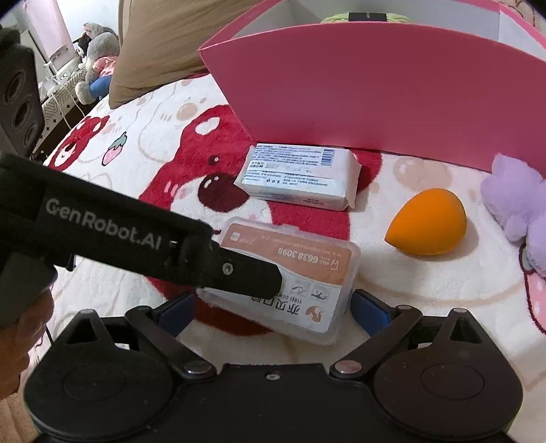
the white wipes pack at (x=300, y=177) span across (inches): 2
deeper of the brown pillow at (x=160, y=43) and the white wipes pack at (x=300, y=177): brown pillow
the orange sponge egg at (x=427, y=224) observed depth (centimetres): 12
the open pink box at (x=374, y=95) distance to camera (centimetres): 14
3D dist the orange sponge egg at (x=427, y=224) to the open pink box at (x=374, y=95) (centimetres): 9
